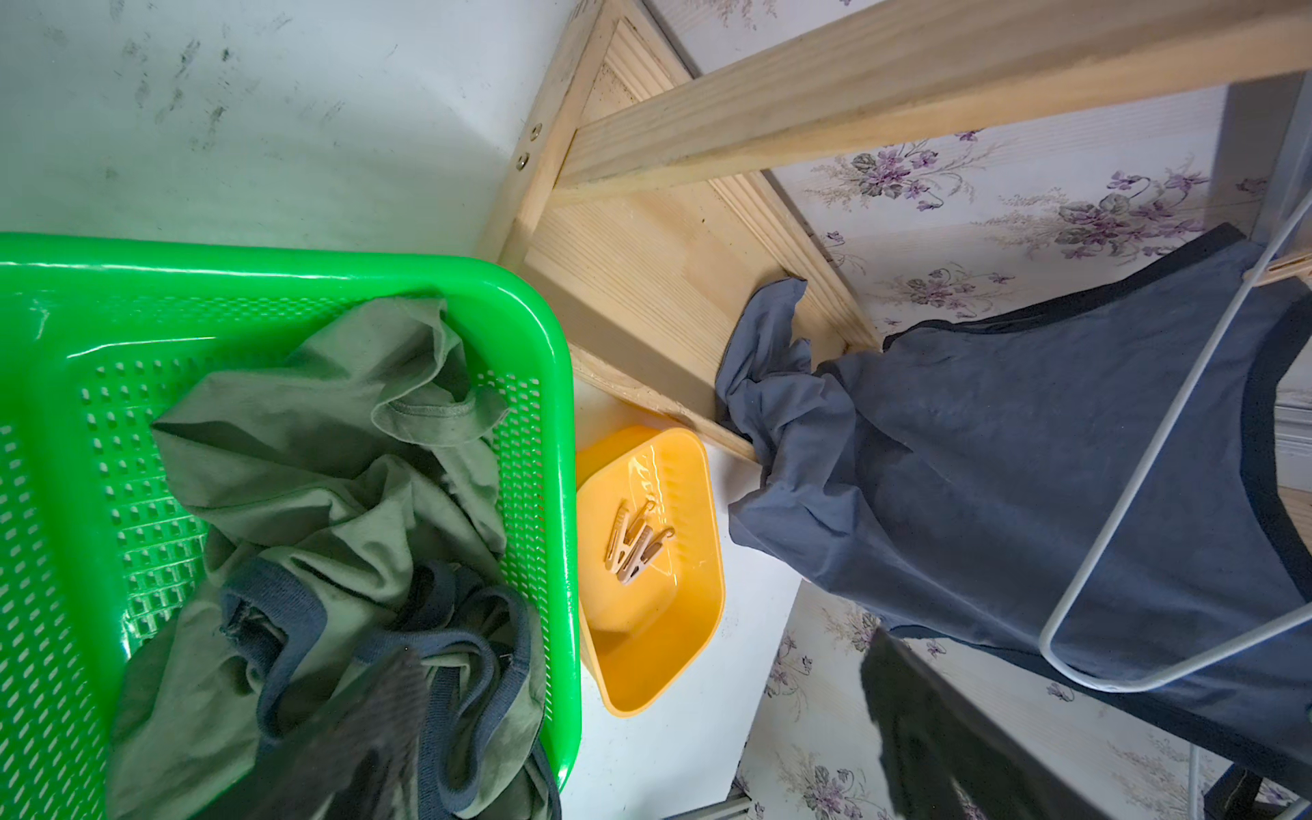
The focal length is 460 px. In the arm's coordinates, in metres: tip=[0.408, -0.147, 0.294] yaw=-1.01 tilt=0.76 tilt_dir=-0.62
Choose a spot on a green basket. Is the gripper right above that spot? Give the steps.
Green basket: at (111, 582)
Where the gripper would land: (387, 437)
Error right in the picture ≈ -0.122 m
Error up in the picture ≈ -0.061 m
Picture right, in the arm's axes = (cos(yaw), sin(yaw)) = (cos(-1.01), sin(-1.01)) = (0.532, -0.847)
Picture up, in the arm's axes = (-sin(yaw), cos(yaw)) = (0.847, 0.532)
Move = error right * picture right + error up * picture up = -0.122 * (0.532, -0.847) + (-0.061) * (0.847, 0.532) = (-0.117, 0.071) m
New position = tip + move = (0.408, -0.147) + (-0.117, 0.071) = (0.291, -0.076) m
Length of the move = sqrt((-0.117)^2 + 0.071^2) = 0.137 m
Lined up (within 0.02 m)? 0.137 >= 0.02, so no
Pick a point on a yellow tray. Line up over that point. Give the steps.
Yellow tray: at (649, 622)
Where the gripper would land: (387, 437)
Error right in the picture ≈ 0.244 m
Error up in the picture ≈ -0.253 m
Picture right, in the arm's axes = (cos(yaw), sin(yaw)) = (cos(-1.01), sin(-1.01)) = (0.532, -0.847)
Picture up, in the arm's axes = (-sin(yaw), cos(yaw)) = (0.847, 0.532)
Move = error right * picture right + error up * picture up = 0.244 * (0.532, -0.847) + (-0.253) * (0.847, 0.532) = (-0.084, -0.341) m
New position = tip + move = (0.408, -0.147) + (-0.084, -0.341) = (0.324, -0.488) m
Length of the move = sqrt((-0.084)^2 + (-0.341)^2) = 0.351 m
Lined up already (within 0.02 m)? 0.351 >= 0.02, so no
